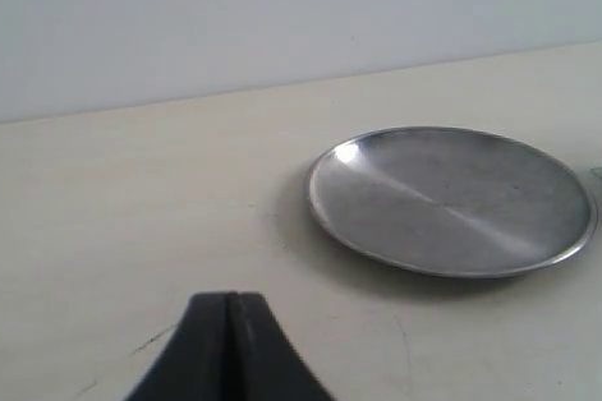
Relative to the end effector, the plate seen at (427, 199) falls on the right.
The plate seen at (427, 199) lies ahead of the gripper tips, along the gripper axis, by 34 cm.
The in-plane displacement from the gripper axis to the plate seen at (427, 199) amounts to 15 cm to the right and 12 cm down.
